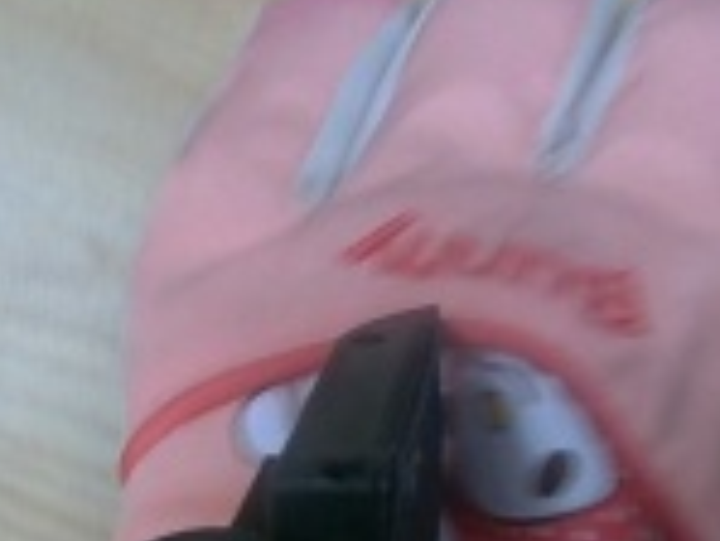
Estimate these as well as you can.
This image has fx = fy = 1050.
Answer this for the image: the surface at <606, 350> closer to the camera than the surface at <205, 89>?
Yes
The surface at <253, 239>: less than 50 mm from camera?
No
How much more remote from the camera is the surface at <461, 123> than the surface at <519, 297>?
Approx. 27 mm
